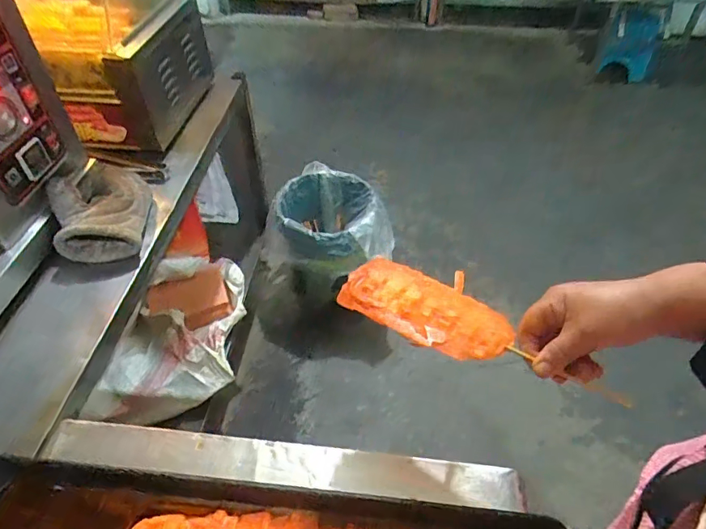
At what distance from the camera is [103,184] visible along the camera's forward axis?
82.0 centimetres

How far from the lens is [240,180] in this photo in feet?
4.827

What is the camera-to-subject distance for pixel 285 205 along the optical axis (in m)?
1.452

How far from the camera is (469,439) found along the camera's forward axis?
1392 mm

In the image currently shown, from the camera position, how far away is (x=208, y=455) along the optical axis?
539mm

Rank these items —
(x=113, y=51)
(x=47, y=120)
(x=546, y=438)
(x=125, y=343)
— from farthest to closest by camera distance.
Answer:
1. (x=546, y=438)
2. (x=125, y=343)
3. (x=113, y=51)
4. (x=47, y=120)

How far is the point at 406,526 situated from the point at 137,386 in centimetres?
82.2

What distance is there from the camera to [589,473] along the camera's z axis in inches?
51.82

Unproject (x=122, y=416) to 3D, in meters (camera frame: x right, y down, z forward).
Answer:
(-0.545, 0.361, 1.105)

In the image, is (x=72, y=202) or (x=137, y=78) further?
(x=137, y=78)

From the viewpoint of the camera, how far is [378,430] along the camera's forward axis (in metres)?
1.430

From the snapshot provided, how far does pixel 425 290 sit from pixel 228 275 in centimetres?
101.4

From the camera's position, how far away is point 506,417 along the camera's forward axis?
1.364m

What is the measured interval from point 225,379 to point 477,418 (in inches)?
29.31

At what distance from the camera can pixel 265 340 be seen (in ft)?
5.088

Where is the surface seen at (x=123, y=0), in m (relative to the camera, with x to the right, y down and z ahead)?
(-0.442, -0.509, 0.899)

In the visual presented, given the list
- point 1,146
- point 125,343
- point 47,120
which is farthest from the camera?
point 125,343

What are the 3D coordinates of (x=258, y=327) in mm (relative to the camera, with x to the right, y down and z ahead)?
(-315, 212, 1560)

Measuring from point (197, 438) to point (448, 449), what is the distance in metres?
1.054

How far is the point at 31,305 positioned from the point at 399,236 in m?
1.452

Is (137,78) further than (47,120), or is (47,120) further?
(137,78)

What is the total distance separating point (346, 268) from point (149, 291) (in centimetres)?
56.4

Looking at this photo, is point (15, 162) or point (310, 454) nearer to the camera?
point (310, 454)
